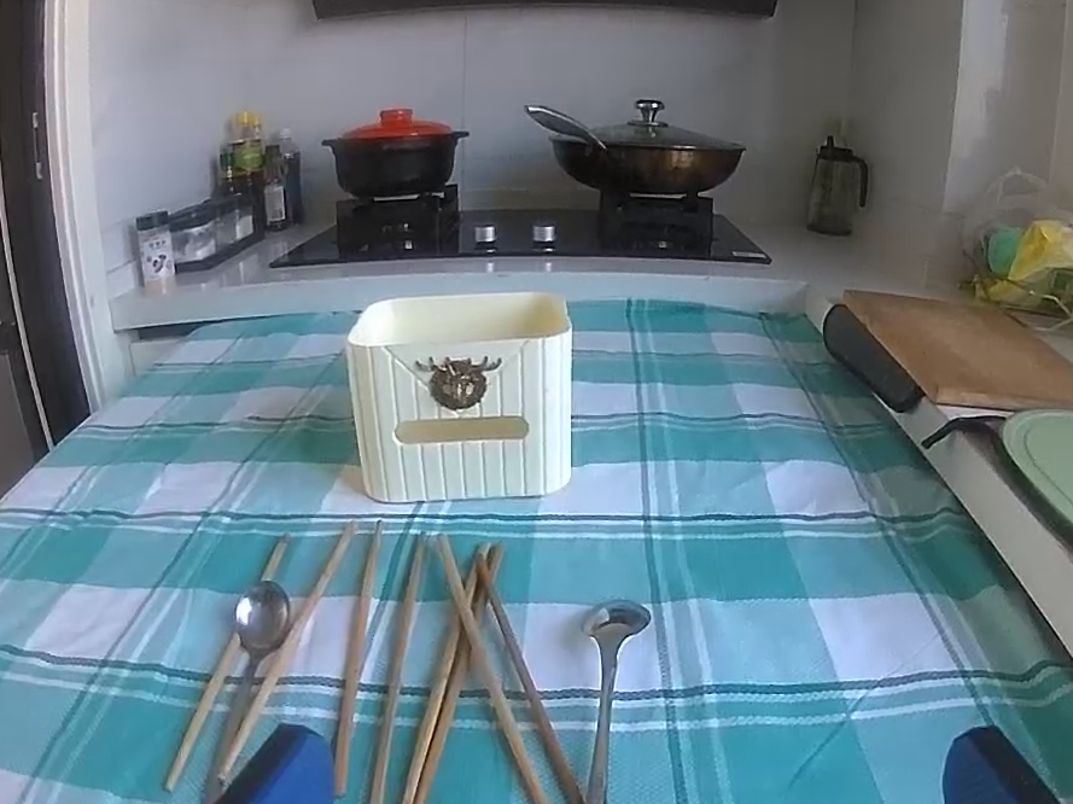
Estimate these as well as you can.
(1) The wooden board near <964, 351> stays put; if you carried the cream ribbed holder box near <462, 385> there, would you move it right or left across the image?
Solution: Right.
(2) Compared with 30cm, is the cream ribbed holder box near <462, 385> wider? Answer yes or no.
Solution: No.
